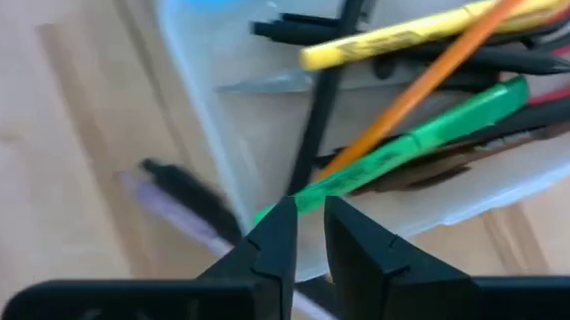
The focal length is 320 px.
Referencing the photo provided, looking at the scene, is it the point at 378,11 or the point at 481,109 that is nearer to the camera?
the point at 481,109

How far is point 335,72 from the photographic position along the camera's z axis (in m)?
0.14

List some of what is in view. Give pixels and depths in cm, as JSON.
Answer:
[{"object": "green marker", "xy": [417, 134], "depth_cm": 12.7}, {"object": "yellow pencil", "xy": [417, 33], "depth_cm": 12.7}, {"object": "orange pencil", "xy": [437, 65], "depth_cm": 12.8}, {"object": "pen", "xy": [183, 215], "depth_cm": 15.3}]

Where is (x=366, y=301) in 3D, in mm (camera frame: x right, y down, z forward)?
(18, 31, 70)

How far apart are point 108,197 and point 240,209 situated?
0.212 ft

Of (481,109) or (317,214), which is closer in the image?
(481,109)

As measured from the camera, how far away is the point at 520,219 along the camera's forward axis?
15.8 cm

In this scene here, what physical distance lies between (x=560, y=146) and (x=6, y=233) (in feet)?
0.91

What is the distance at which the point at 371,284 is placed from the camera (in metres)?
0.07

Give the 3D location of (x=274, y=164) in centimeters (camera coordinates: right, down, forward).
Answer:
(-0.5, 0.2, 15.8)

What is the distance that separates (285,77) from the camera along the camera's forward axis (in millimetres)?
159

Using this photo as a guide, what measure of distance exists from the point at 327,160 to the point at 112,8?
135mm

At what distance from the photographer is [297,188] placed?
145mm

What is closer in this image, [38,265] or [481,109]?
[481,109]

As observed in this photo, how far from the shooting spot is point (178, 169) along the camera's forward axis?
15.5cm

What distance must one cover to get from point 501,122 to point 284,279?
12.7 cm

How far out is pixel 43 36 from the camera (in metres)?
0.17

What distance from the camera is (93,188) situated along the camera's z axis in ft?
0.52
